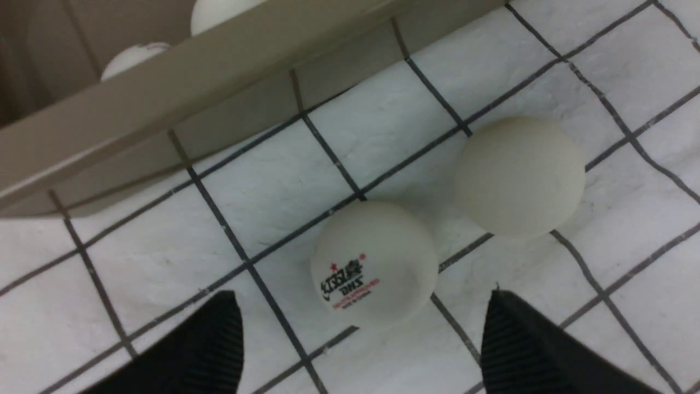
Of the surface at x=406, y=192 and the surface at x=486, y=329, the one with the larger depth is the surface at x=406, y=192.
The depth at the surface at x=201, y=63 is 10.0 centimeters.
The surface at x=28, y=112 sits 19.4 centimeters from the camera.
